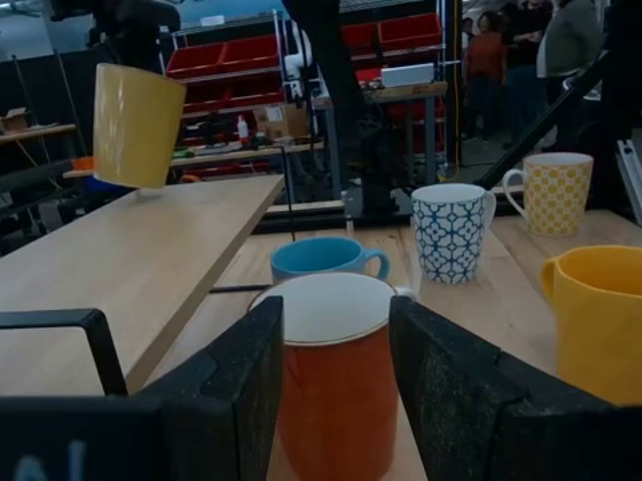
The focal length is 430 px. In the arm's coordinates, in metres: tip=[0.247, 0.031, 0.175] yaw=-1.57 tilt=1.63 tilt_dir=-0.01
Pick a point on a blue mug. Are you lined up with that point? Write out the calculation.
Blue mug: pixel (320, 254)
Going straight down, the gripper lands at: (357, 461)
Gap right in the picture ~ -0.004 m
Gap up in the picture ~ 0.319 m
Picture right, in the arm's axes = (cos(yaw), sin(yaw)) = (cos(-1.57), sin(-1.57)) = (0.001, -1.000)
Picture up, in the arm's axes = (-sin(yaw), cos(yaw)) = (1.000, 0.001)
Move = gap right * picture right + gap up * picture up = -0.004 * (0.001, -1.000) + 0.319 * (1.000, 0.001) = (0.319, 0.004) m
New position = tip + move = (0.247, 0.031) + (0.319, 0.004) = (0.566, 0.035) m
Length of the move = sqrt(0.319**2 + 0.004**2) = 0.319 m
Lined up (within 0.02 m)? 0.319 >= 0.02, so no
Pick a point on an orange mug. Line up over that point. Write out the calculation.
Orange mug: pixel (337, 400)
Going straight down, the gripper lands at: (357, 461)
Gap right in the picture ~ -0.003 m
Gap up in the picture ~ 0.100 m
Picture right, in the arm's axes = (cos(yaw), sin(yaw)) = (cos(-1.57), sin(-1.57)) = (0.001, -1.000)
Picture up, in the arm's axes = (-sin(yaw), cos(yaw)) = (1.000, 0.001)
Move = gap right * picture right + gap up * picture up = -0.003 * (0.001, -1.000) + 0.100 * (1.000, 0.001) = (0.100, 0.003) m
New position = tip + move = (0.247, 0.031) + (0.100, 0.003) = (0.347, 0.034) m
Length of the move = sqrt(0.100**2 + 0.003**2) = 0.100 m
Lined up already (within 0.02 m)? 0.100 >= 0.02, so no
